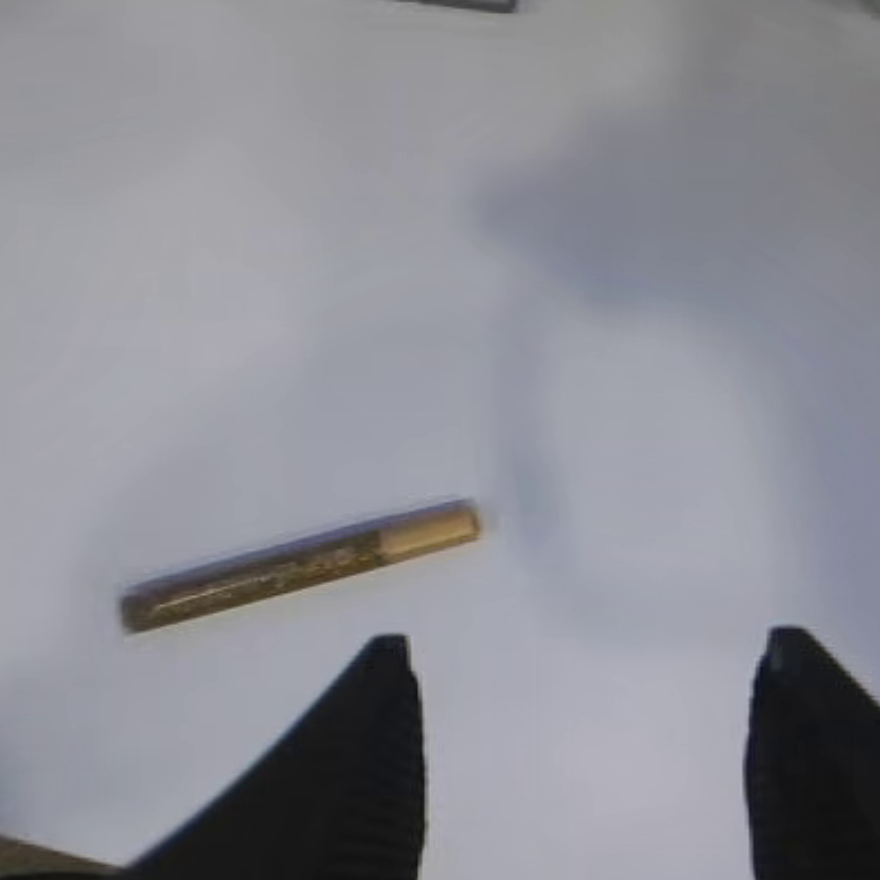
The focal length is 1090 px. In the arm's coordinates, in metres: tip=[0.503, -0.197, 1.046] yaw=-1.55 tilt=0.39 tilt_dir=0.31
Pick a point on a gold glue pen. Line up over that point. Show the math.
Gold glue pen: pixel (174, 598)
Where the gripper would land: (652, 463)
Offset right in the picture ≈ -0.166 m
Offset up in the picture ≈ -0.046 m
Picture right, in the arm's axes = (cos(yaw), sin(yaw)) = (cos(-1.55), sin(-1.55)) = (0.021, -1.000)
Picture up, in the arm's axes = (-sin(yaw), cos(yaw)) = (1.000, 0.021)
Move = offset right × picture right + offset up × picture up = -0.166 × (0.021, -1.000) + (-0.046) × (1.000, 0.021) = (-0.049, 0.165) m
Goal = tip + move = (0.503, -0.197) + (-0.049, 0.165) = (0.454, -0.032) m
Length of the move = √((-0.049)² + 0.165²) = 0.172 m
Lined up already (within 0.02 m)? 0.172 ≥ 0.02, so no
